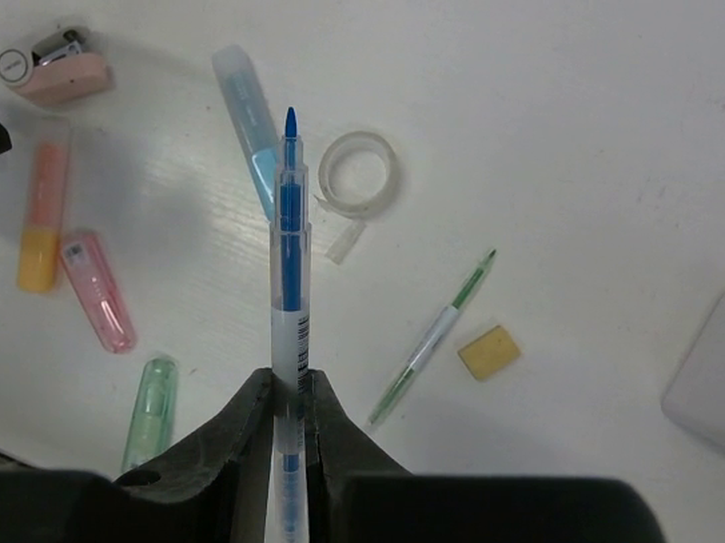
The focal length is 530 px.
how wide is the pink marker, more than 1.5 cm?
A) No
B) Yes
B
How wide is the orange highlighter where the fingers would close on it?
2 cm
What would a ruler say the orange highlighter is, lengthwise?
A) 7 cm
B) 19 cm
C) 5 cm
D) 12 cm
D
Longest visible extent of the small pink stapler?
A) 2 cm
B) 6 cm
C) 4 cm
B
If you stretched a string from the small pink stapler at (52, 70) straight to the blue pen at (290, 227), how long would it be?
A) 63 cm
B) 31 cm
B
